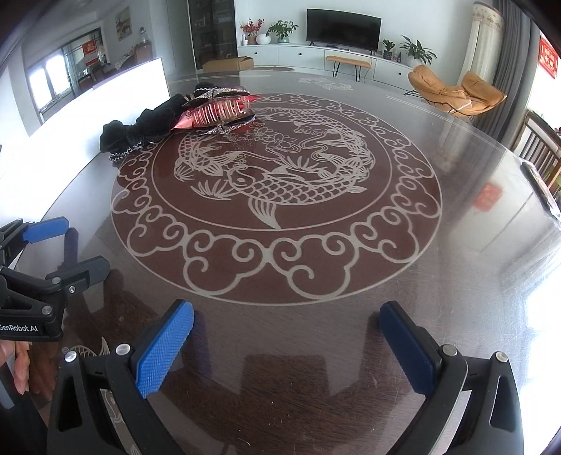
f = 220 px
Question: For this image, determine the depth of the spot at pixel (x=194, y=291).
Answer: 119 mm.

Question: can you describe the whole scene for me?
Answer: a shiny dark table with a big round decorative design fills most of the view, with a bundle of dark and red material near its far left side. gripper fingers with blue pads poke in from the bottom and the left. behind the table there's a living area with a tv on a white cabinet, some plants and a tan chair.

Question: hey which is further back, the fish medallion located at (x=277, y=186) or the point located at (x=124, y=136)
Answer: The point located at (x=124, y=136).

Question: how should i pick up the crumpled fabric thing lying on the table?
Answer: pinch a fold of it gently and lift slowly, since it's soft and could drag or unfold.

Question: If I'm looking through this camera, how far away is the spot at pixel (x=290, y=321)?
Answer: 108 mm.

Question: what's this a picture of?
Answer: it's a gripper's view over a glossy table with a fish design on it, in a room with a tv and plants at the back.

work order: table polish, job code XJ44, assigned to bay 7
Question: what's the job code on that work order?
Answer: the job code is XJ44.

